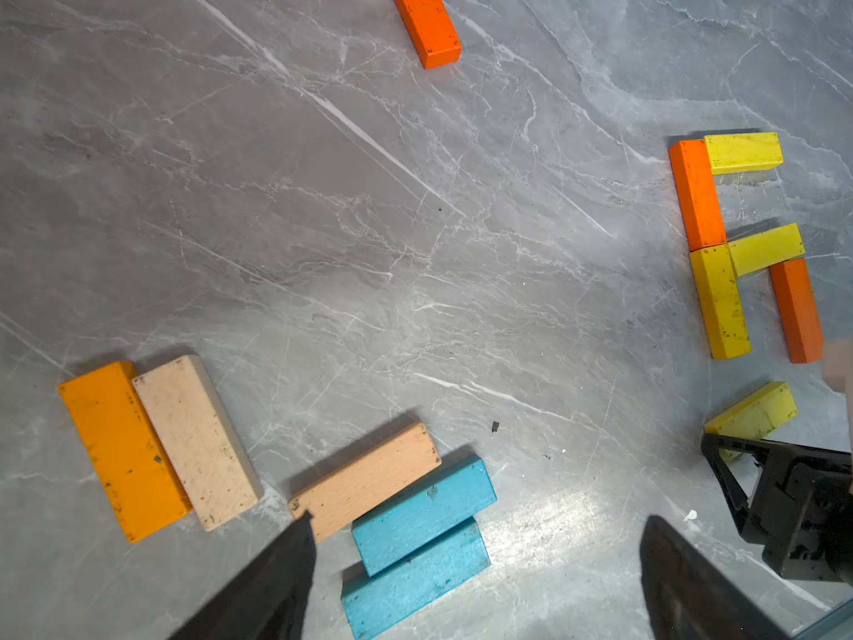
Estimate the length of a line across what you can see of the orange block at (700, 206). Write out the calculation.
True size ≈ 8.9 cm
Endpoints: (686, 140), (709, 247)
Size in the image = sqrt((709 - 686)^2 + (247 - 140)^2) = 109 px
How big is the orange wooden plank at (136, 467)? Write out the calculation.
True size ≈ 8.6 cm
Endpoints: (92, 371), (163, 526)
Size in the image = sqrt((163 - 92)^2 + (526 - 371)^2) = 170 px
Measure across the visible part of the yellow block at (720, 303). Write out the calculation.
True size ≈ 9.1 cm
Endpoints: (708, 247), (733, 357)
Size in the image = sqrt((733 - 708)^2 + (357 - 247)^2) = 113 px
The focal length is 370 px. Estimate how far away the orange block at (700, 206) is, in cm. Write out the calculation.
Distance from the camera = focal length * true size / size in the image = 370 * 8.9 / 109 = 30.2 cm
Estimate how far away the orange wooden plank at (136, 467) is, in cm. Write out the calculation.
Distance from the camera = focal length * true size / size in the image = 370 * 8.6 / 170 = 18.7 cm
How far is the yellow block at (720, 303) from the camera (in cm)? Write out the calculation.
Distance from the camera = focal length * true size / size in the image = 370 * 9.1 / 113 = 29.8 cm
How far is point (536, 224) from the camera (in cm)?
29.3
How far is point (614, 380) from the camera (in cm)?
29.9
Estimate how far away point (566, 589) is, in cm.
27.1
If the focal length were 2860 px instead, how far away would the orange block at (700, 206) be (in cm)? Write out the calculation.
Distance from the camera = focal length * true size / size in the image = 2860 * 8.9 / 109 = 233.5 cm
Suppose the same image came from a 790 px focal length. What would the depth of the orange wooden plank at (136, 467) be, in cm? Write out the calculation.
Distance from the camera = focal length * true size / size in the image = 790 * 8.6 / 170 = 40.0 cm
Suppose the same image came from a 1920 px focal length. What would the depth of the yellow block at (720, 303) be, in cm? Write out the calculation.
Distance from the camera = focal length * true size / size in the image = 1920 * 9.1 / 113 = 154.6 cm
